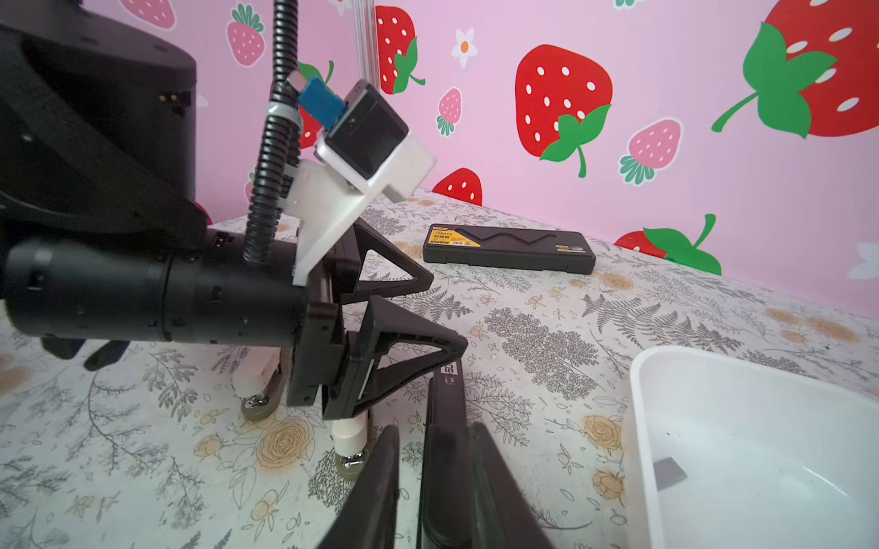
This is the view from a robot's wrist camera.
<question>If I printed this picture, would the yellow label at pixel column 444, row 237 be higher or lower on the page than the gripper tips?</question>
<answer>higher</answer>
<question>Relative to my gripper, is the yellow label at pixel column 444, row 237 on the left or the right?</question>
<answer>right</answer>
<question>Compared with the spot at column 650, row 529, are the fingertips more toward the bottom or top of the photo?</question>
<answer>top</answer>
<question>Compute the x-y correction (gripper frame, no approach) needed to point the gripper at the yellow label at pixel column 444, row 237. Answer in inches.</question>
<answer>0.8 right / 3.6 down</answer>
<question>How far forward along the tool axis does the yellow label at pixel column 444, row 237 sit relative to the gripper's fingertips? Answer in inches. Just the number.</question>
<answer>15.3</answer>
